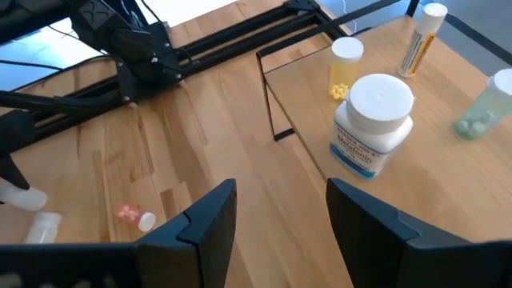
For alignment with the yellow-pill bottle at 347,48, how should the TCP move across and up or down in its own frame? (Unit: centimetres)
Right: 6.4 cm / up: 5.5 cm.
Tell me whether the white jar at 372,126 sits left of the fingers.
No.
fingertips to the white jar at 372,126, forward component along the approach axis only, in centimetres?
About 6.4 cm.
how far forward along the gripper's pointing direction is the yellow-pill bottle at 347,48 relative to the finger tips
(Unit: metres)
About 0.141 m.
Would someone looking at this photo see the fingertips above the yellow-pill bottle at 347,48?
No.
